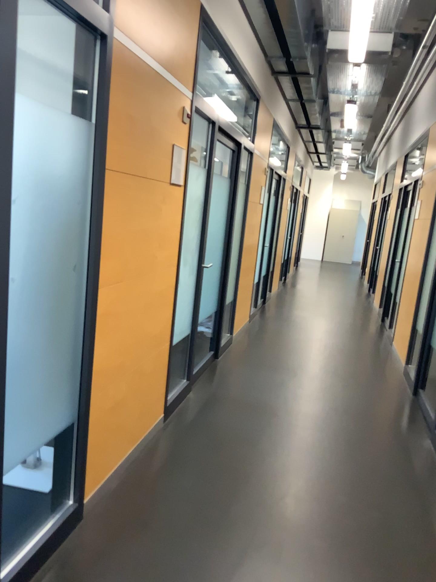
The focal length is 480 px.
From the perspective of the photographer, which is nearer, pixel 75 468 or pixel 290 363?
pixel 75 468

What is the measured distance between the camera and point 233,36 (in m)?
3.53

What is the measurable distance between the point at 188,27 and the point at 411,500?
291cm

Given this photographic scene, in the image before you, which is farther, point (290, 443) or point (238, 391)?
point (238, 391)

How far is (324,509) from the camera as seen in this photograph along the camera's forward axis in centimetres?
246

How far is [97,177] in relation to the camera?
6.36 ft

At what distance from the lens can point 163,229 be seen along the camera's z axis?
2.75 meters

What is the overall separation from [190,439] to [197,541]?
0.94m

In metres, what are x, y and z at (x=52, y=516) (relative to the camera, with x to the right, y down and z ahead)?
(-0.73, 0.99, 2.10)

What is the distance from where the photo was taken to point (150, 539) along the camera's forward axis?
2.12 m

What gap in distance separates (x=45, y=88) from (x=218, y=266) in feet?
9.28

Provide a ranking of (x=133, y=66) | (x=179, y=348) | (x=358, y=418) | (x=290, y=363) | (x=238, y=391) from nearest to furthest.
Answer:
(x=133, y=66) < (x=179, y=348) < (x=358, y=418) < (x=238, y=391) < (x=290, y=363)

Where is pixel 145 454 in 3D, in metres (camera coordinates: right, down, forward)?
(-0.43, 0.97, 2.81)

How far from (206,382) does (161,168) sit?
2.07 meters

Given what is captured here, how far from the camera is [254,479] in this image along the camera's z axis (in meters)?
2.66

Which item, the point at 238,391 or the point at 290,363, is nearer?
the point at 238,391

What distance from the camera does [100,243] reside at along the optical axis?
2014mm

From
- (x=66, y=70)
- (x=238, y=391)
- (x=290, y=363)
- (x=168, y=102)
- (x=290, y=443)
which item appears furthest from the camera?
(x=290, y=363)

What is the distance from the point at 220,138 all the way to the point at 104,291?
2321 millimetres

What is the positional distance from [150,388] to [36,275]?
1.42m

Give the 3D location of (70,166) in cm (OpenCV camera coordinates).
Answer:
(-55, -46, 179)

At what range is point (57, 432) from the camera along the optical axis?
1.93 meters

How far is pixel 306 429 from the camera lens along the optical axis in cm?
336
